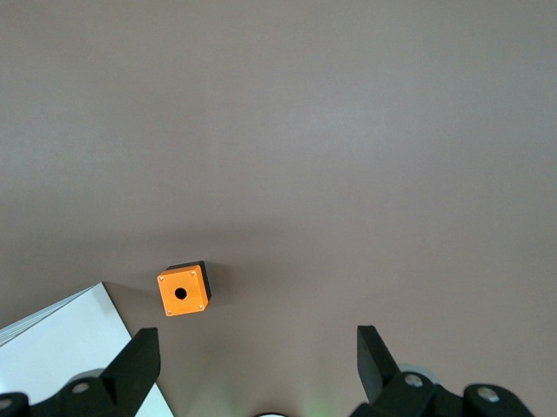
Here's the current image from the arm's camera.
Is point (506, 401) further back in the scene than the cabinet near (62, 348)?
No.
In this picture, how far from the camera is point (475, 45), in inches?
Estimated at 23.1 in.
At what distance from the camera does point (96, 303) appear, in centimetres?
It's about 61.8 cm away.
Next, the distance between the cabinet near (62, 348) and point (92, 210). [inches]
Roughly 10.2 in.
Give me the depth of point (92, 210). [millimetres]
I'd estimate 648 mm.
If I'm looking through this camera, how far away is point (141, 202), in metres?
Somewhere near 0.644 m.
